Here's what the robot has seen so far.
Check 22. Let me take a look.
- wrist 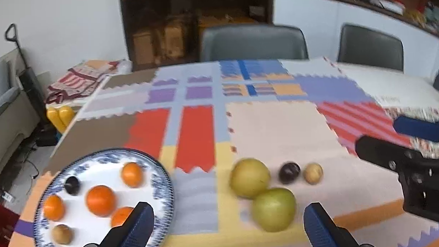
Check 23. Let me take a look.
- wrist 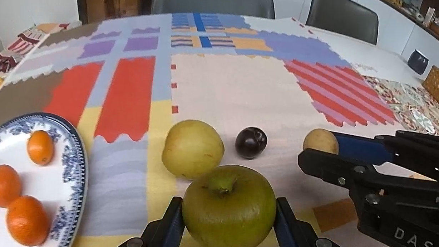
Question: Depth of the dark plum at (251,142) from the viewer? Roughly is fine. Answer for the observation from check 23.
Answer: 191 mm

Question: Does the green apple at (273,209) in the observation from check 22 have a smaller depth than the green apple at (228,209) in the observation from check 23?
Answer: no

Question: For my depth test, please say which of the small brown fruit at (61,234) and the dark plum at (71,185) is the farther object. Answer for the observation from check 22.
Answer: the dark plum

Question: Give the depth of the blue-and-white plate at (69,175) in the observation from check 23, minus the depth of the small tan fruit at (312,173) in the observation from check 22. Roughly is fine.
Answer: -116 mm

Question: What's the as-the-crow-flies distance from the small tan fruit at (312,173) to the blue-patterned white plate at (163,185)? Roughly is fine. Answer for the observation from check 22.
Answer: 192 mm

